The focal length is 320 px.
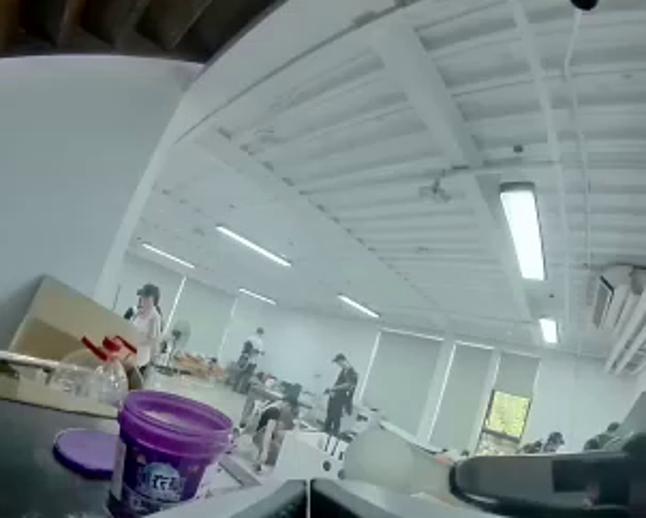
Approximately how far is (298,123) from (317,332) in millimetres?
3609

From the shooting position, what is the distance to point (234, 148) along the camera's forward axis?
2632mm

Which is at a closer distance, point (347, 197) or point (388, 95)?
point (388, 95)

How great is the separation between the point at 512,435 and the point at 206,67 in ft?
17.383

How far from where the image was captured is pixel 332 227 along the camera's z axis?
3539mm

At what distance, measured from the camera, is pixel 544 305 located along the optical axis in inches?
135.18

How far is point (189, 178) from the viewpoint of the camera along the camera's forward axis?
3368mm

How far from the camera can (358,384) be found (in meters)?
4.913

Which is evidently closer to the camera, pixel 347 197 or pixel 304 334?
pixel 347 197

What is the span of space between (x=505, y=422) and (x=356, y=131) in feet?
14.192

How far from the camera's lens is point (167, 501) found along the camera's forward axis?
12.24 inches

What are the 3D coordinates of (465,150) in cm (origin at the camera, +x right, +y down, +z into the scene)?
(79.3, -62.4, 177.1)

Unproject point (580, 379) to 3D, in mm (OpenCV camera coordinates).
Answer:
(3567, 1484, 3599)

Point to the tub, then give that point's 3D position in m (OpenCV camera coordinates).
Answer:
[172,450], at (-0.185, 0.228, 0.324)

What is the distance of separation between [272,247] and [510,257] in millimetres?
2981

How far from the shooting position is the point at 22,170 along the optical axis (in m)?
1.120

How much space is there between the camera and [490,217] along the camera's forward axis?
2.155 meters

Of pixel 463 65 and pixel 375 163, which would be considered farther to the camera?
pixel 375 163
